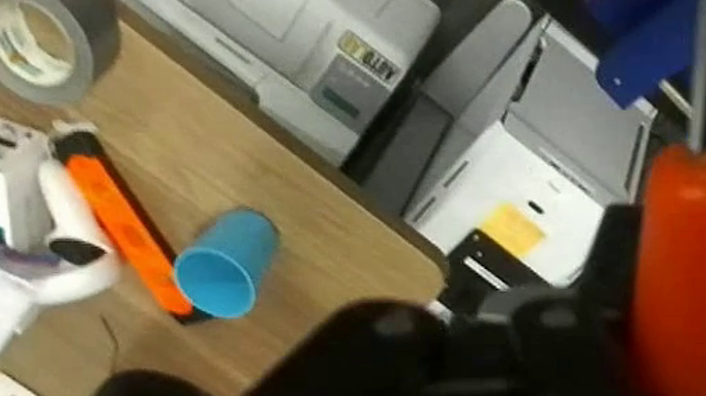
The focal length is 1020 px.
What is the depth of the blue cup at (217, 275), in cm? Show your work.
True size ≈ 11.0 cm
Opposite edges: (202, 311), (245, 210)
Apparent size = √((245 − 202)² + (311 − 210)²) = 110 px
Distance from the camera = focal length × true size / apparent size = 1020 × 11.0 / 110 = 102.0 cm
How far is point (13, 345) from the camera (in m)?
1.262
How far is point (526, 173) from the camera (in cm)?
122.9
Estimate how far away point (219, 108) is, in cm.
99.1
